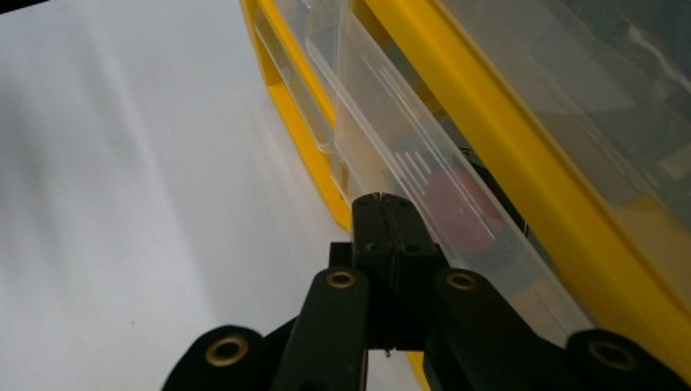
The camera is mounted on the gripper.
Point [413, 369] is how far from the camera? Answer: Somewhere near 251 mm.
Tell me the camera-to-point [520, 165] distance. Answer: The depth is 73 mm.
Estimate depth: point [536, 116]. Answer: About 74 mm from the camera.
